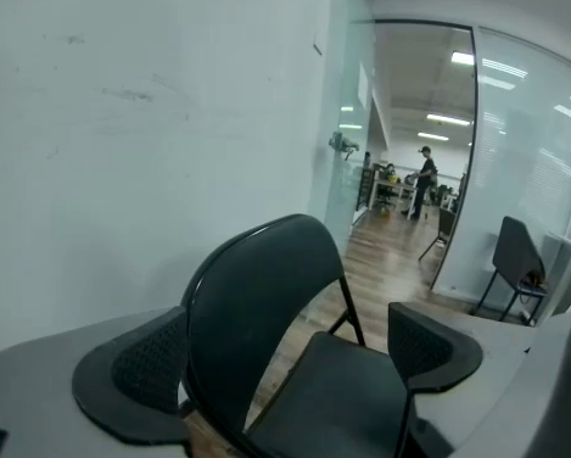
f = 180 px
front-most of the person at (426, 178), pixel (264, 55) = pixel (264, 55)
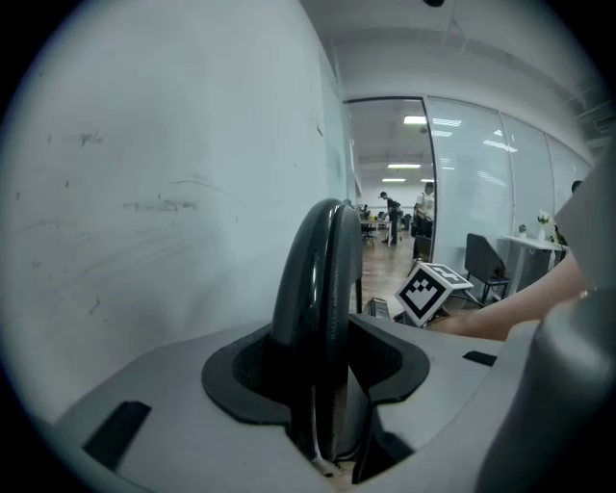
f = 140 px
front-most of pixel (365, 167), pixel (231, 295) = pixel (231, 295)
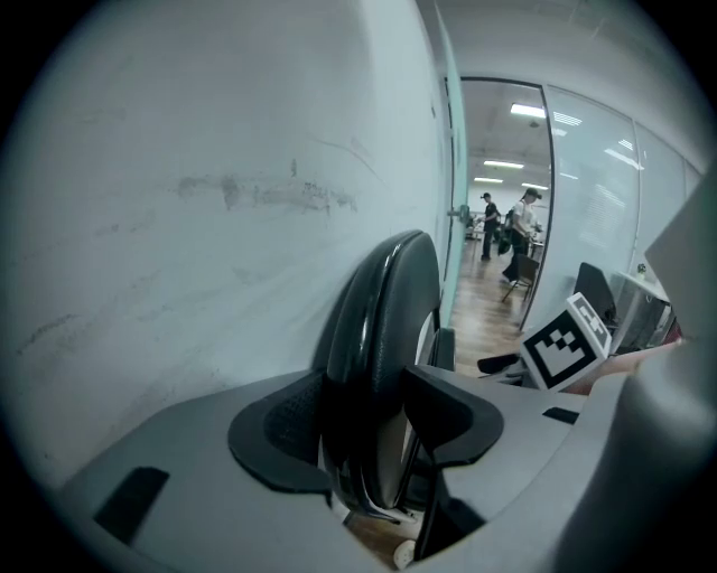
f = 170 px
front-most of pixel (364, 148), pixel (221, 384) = pixel (221, 384)
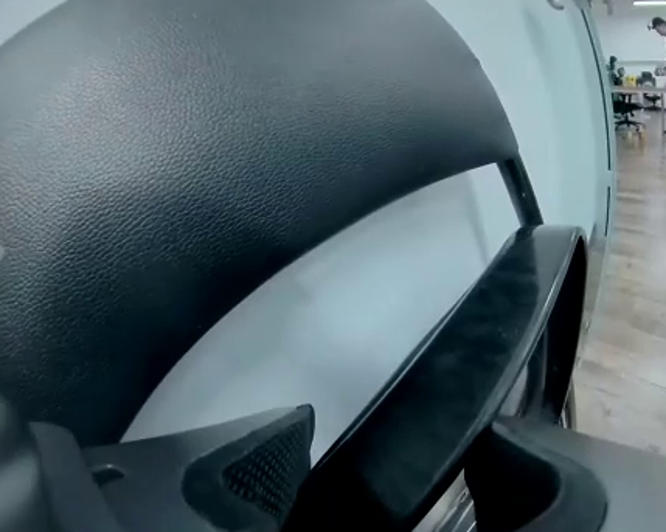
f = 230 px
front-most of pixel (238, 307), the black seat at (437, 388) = the black seat at (437, 388)
